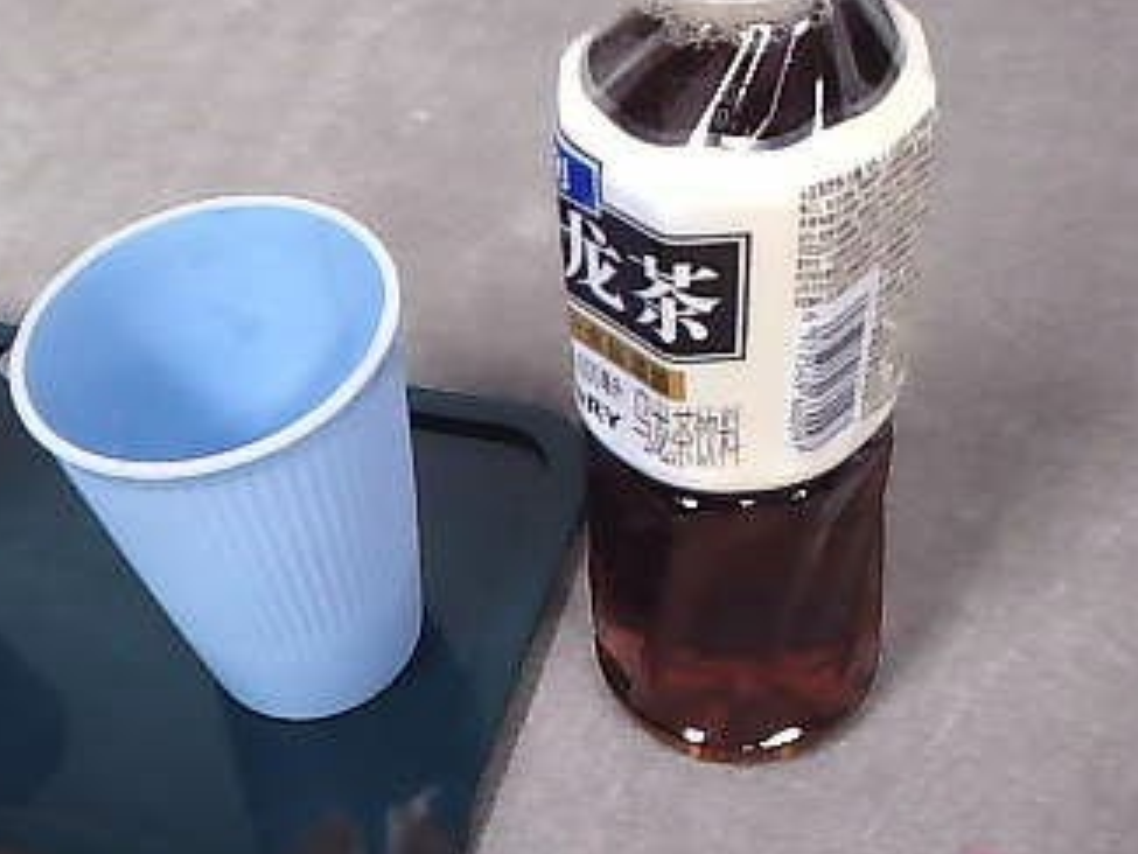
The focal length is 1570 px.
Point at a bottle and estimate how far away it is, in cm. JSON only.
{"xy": [744, 145], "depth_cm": 23.8}
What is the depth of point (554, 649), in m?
0.39
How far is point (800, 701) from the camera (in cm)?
34.6
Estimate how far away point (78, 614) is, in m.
0.42
